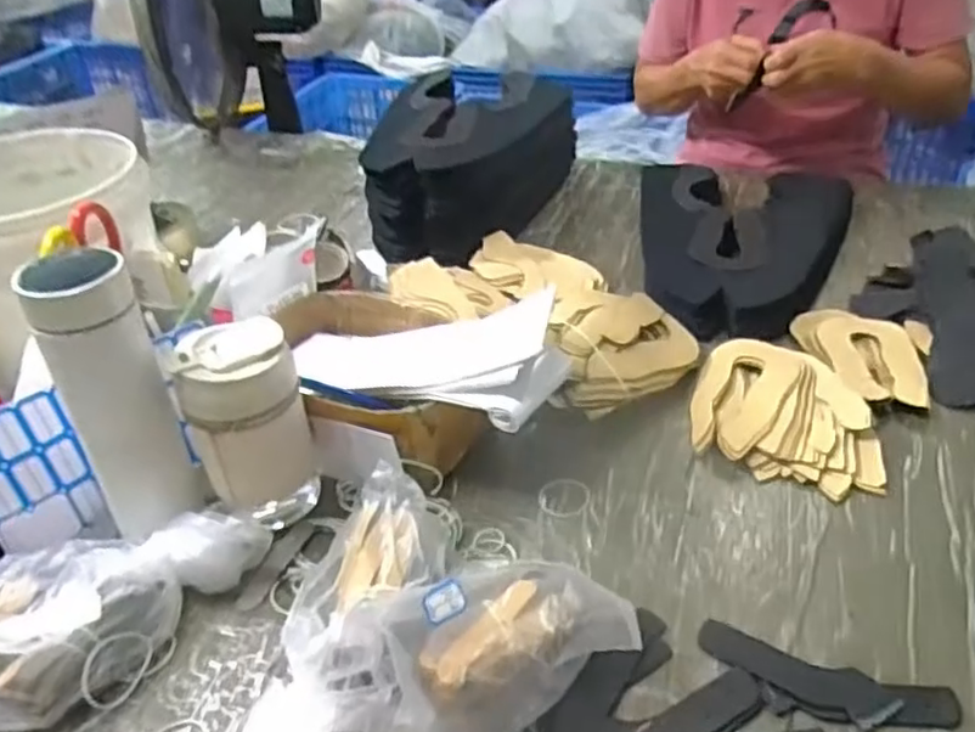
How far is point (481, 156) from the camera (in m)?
0.932
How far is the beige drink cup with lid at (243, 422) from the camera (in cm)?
58.8
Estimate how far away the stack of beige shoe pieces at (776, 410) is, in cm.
69.0
